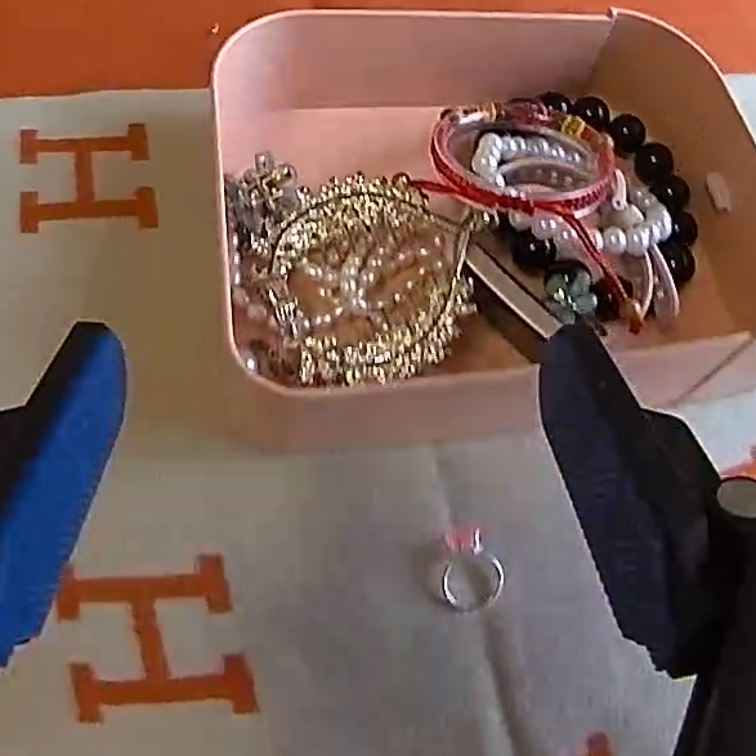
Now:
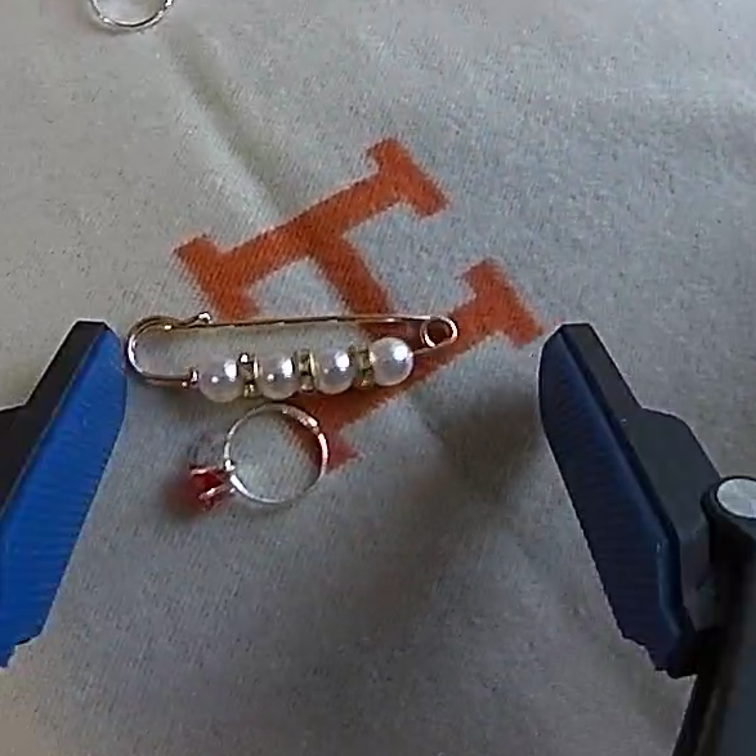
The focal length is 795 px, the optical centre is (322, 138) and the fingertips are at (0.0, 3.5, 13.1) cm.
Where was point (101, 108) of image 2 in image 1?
[423, 662]
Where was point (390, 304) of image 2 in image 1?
out of view
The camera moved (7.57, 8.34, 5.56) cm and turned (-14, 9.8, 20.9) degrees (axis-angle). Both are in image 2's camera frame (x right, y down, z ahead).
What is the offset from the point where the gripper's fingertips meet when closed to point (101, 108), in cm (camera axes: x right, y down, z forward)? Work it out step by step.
In image 1: (423, 662)
Lens distortion: too large to triangulate
Depth ≈ 14.7 cm
Right of the camera = (x − centre x) × depth / focal length = (101 − 322) × 14.7 / 795 = -4.1 cm
Down from the camera = (y − centre y) × depth / focal length = (108 − 138) × 14.7 / 795 = -0.6 cm
Offset = (right, down, depth) − fingertips = (-4.1, -0.6, 14.7) − (0.0, 3.5, 13.1) = (-4.1, -4.1, 1.6) cm
Between the fingers? no
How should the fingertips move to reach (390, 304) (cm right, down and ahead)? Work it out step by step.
In image 1: out of view, so can't triangulate
Depth ≈ 13.2 cm
Right of the camera = (x − centre x) × depth / focal length = (390 − 322) × 13.2 / 795 = 1.1 cm
Down from the camera = (y − centre y) × depth / focal length = (304 − 138) × 13.2 / 795 = 2.8 cm
Offset = (right, down, depth) − fingertips = (1.1, 2.8, 13.2) − (0.0, 3.5, 13.1) = (1.1, -0.7, 0.1) cm
Between the fingers? yes
